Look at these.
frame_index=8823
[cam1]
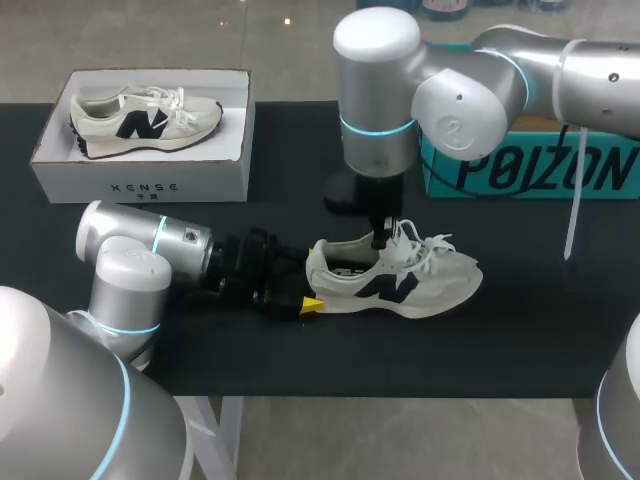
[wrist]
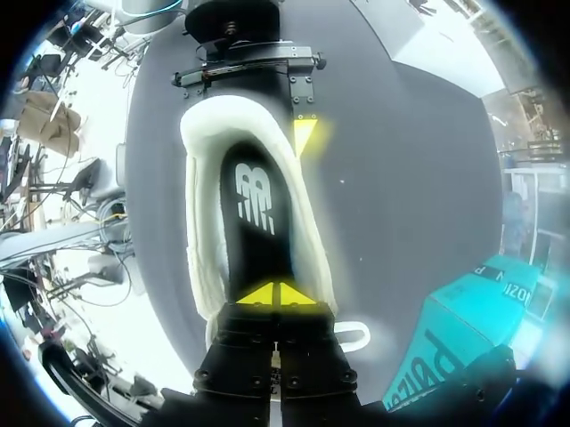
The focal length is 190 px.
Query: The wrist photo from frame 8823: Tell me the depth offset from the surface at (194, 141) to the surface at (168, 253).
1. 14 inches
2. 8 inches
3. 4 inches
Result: 3.
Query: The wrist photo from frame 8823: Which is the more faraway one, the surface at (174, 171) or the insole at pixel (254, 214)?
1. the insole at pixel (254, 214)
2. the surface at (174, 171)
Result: 2.
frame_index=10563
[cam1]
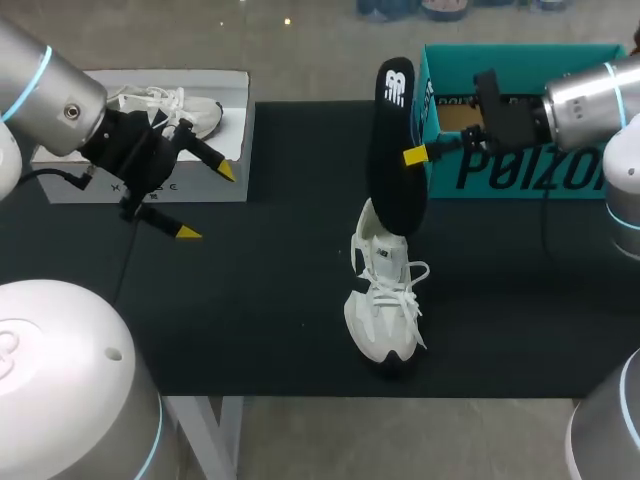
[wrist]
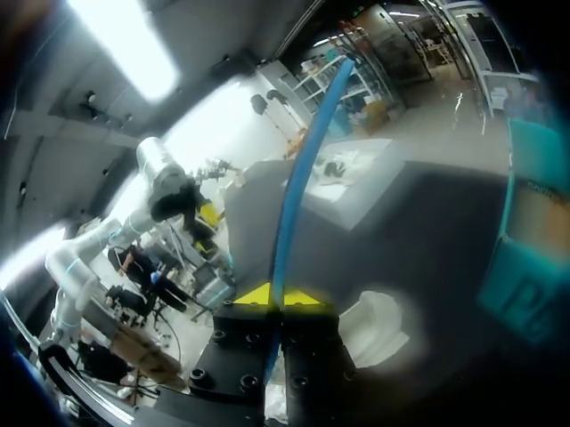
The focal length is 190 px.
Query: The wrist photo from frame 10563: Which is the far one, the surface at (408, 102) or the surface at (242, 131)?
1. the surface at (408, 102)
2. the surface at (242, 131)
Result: 2.
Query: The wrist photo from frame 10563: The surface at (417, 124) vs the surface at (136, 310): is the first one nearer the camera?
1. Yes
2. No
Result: 1.
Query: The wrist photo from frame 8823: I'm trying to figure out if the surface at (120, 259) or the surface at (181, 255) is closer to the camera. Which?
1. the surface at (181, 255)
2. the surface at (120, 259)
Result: 1.
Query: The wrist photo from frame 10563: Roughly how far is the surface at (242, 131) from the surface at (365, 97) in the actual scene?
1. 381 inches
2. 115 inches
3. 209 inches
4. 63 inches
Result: 2.
